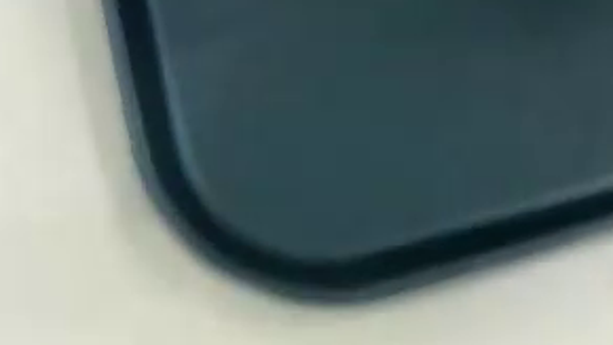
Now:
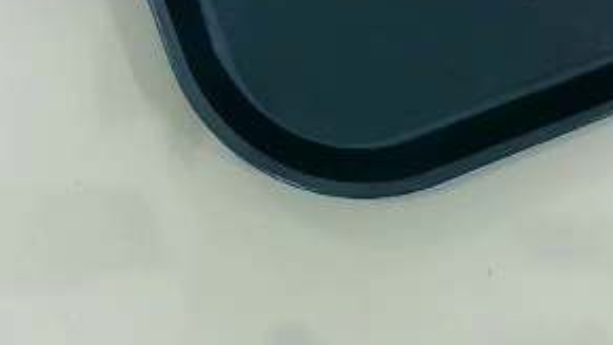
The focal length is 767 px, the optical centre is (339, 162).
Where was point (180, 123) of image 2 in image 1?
[143, 222]
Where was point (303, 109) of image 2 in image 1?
[263, 220]
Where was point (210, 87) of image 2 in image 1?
[175, 189]
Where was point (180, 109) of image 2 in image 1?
[145, 208]
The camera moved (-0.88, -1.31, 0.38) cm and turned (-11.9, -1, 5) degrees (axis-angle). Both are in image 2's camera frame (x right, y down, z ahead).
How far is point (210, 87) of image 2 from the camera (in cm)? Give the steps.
Same point in image 1: (175, 189)
Lens distortion: small
Without the rotation = (175, 189) rotated by (11.9, 1, -5) degrees = (183, 43)
Disparity in y = 43 − 87 = -44 px
Pixels from centre = 43 − 162 = -119 px
Depth = (focal length × move down − pixels from centre × move ahead) ÷ disparity = (767 × (-1.31) − (-119) × 0.38) ÷ (-44) = (-1004.77 − (-45.22)) ÷ (-44) = -959.55 ÷ (-44) = 21.8 cm
